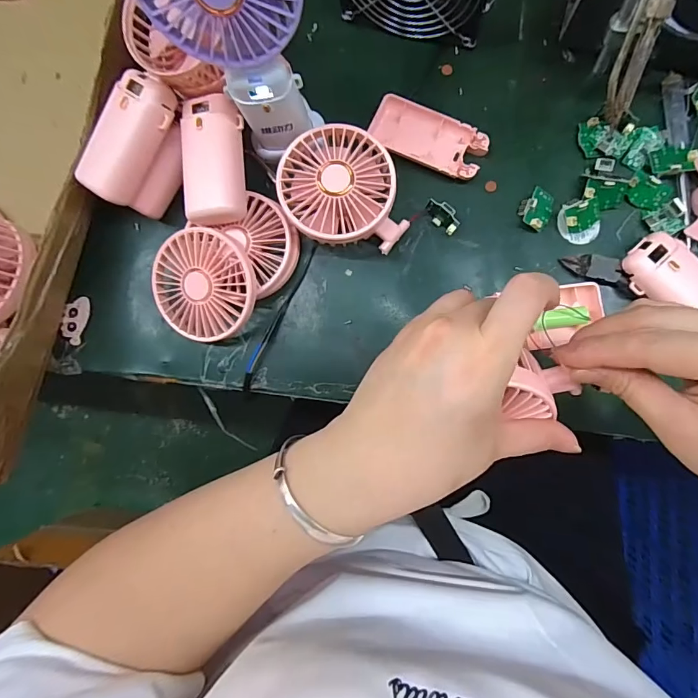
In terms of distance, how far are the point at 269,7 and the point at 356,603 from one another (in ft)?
1.153

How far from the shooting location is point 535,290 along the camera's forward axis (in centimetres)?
19.2

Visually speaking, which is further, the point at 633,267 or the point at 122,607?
the point at 633,267

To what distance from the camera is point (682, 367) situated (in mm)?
185

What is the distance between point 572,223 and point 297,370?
0.247m

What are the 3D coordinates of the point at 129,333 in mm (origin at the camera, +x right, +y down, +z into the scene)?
(-184, -16, 375)

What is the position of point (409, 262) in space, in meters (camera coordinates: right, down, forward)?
(0.051, -0.073, 0.344)

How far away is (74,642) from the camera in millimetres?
242

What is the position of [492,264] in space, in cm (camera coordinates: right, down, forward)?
(11.7, -7.0, 33.1)

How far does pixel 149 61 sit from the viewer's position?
12.63 inches

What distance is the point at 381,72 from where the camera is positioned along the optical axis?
0.362 metres

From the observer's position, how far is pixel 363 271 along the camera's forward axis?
349mm

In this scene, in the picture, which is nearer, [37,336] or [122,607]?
[122,607]

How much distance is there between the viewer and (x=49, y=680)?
222 mm

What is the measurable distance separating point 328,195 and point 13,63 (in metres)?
0.497

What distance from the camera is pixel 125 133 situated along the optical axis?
1.001ft

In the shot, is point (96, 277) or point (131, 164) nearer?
point (131, 164)

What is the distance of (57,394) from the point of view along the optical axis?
3.573ft

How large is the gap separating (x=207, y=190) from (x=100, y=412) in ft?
3.564

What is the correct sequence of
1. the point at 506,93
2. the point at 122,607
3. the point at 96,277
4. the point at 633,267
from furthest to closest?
1. the point at 96,277
2. the point at 506,93
3. the point at 633,267
4. the point at 122,607

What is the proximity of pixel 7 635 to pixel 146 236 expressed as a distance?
0.276m

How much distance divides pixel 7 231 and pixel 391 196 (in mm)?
297

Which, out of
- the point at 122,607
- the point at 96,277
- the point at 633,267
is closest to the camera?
the point at 122,607
